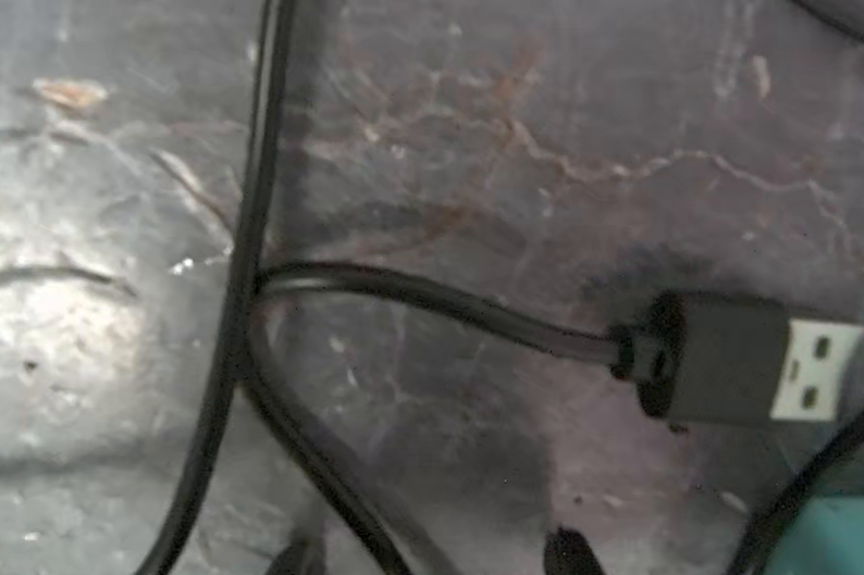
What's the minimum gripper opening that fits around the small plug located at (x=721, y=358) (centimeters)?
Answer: Around 1.6 centimeters across.
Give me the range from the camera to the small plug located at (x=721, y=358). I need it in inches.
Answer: The depth is 3.5 inches.
